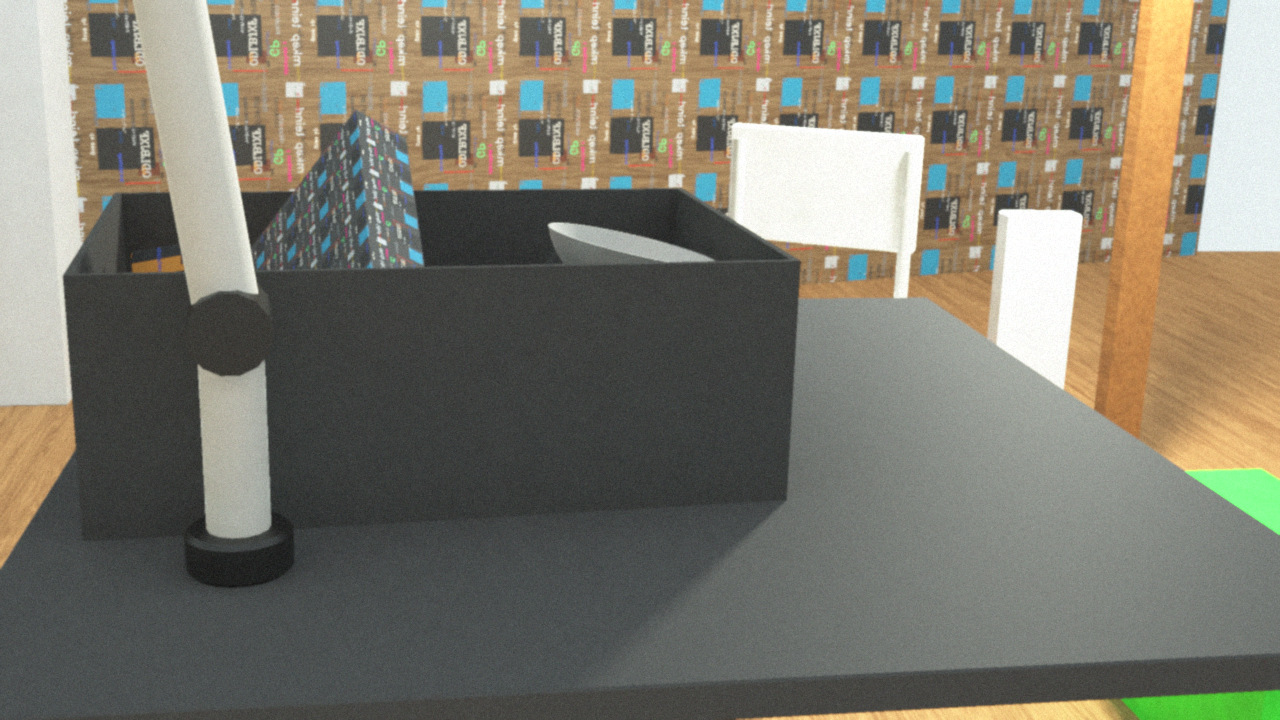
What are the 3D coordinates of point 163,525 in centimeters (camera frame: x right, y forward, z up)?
(-39.0, 121.5, -13.5)

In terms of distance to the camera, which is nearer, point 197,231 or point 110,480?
point 197,231

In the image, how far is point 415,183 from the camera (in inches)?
194.28

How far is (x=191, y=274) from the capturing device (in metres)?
1.079

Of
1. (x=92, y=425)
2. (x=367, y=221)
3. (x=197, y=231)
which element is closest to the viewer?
(x=197, y=231)

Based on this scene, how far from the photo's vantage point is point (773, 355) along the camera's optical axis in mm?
1300

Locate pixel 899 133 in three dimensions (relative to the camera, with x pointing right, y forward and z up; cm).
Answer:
(99.2, 568.0, 86.6)

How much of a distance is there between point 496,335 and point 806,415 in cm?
46.7

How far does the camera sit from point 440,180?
16.299ft

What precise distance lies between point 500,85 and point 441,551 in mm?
3928

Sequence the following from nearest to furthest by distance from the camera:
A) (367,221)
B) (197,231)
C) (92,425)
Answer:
(197,231) < (92,425) < (367,221)

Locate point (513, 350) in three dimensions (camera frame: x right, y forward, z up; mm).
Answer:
(-106, 1244, 8)

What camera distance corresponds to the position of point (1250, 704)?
2.152m

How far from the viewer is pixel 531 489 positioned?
1.281m

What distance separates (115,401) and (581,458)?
15.12 inches

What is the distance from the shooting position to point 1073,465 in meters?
1.456

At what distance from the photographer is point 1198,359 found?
4.766m

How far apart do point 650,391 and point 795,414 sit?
1.142ft

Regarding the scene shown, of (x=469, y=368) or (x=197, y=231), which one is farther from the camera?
(x=469, y=368)

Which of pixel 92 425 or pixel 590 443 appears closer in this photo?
pixel 92 425

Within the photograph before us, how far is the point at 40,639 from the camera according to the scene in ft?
3.394

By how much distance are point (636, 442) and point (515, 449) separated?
4.18 inches

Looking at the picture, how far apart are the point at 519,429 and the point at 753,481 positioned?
8.64 inches
